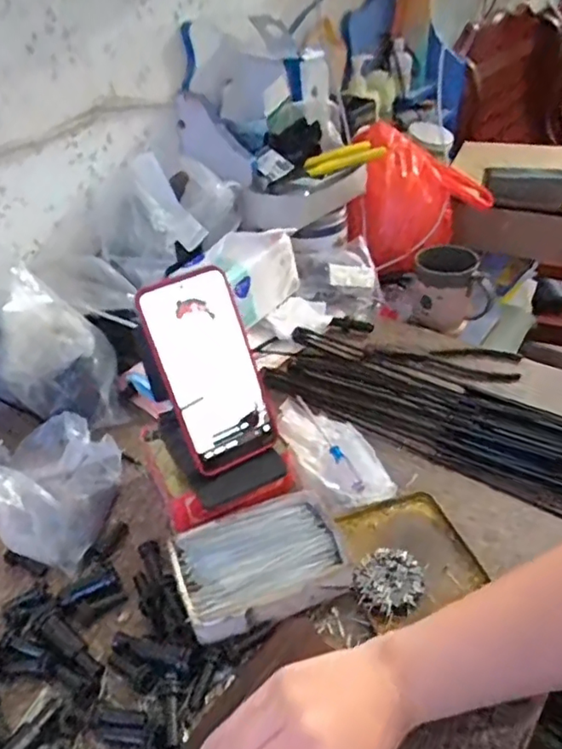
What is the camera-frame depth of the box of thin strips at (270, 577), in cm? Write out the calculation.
Edge pixels: (180, 595), (339, 535)
Actual span parallel to the image plane: about 13.5 cm
Span in pixels = sqrt((339 - 180)^2 + (595 - 535)^2) = 170 px
Focal length: about 570 px
Distance from the camera = focal length * actual span / span in pixels = 570 * 13.5 / 170 = 45.3 cm
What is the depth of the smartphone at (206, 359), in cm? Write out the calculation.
Edge pixels: (176, 275), (240, 464)
Actual span parallel to the image plane: about 16.4 cm
Span in pixels = sqrt((240 - 176)^2 + (464 - 275)^2) = 200 px
Distance from the camera = focal length * actual span / span in pixels = 570 * 16.4 / 200 = 46.7 cm
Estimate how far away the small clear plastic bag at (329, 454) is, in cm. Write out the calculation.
Edge pixels: (288, 397), (357, 508)
Actual span parallel to the image plane: about 12.5 cm
Span in pixels = sqrt((357 - 288)^2 + (508 - 397)^2) = 131 px
Distance from the camera = focal length * actual span / span in pixels = 570 * 12.5 / 131 = 54.4 cm
